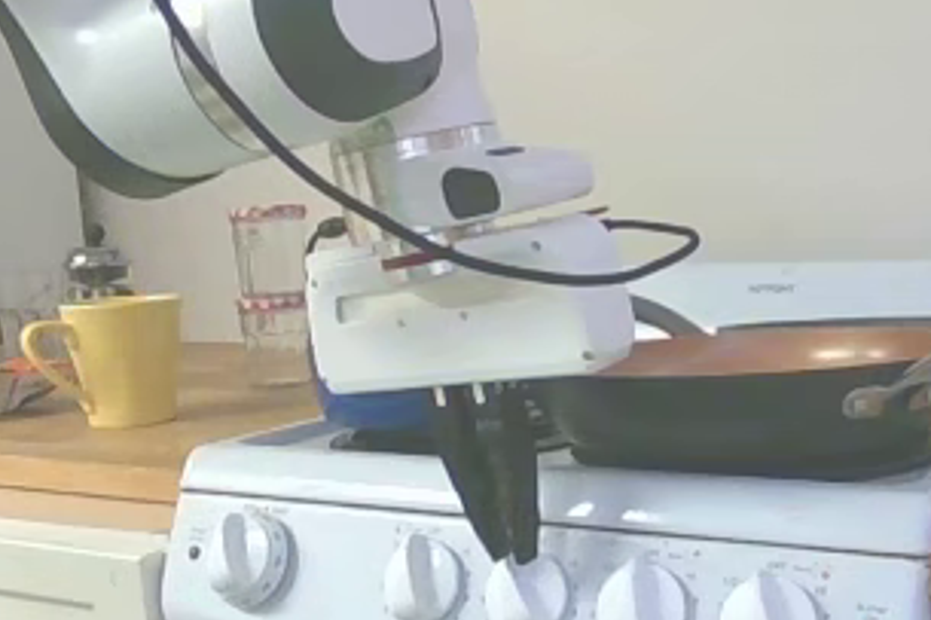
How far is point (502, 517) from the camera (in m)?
0.63
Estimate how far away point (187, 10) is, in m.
0.49
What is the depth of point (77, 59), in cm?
52.3
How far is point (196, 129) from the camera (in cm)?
51.6
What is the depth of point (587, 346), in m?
0.56
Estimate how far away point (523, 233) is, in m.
0.55
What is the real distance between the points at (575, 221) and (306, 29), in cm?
15.3
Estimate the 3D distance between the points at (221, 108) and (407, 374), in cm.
18.3
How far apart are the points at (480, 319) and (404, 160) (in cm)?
8.5
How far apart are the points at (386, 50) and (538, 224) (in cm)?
10.3
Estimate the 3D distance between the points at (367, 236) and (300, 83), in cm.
11.6
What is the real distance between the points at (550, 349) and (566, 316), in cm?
2.1
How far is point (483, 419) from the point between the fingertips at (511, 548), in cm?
7.6
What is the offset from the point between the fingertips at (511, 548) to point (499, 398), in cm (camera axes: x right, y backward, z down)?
-0.5, 3.6, -8.1
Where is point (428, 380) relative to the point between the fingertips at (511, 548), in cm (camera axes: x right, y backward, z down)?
-4.2, 1.8, -9.0
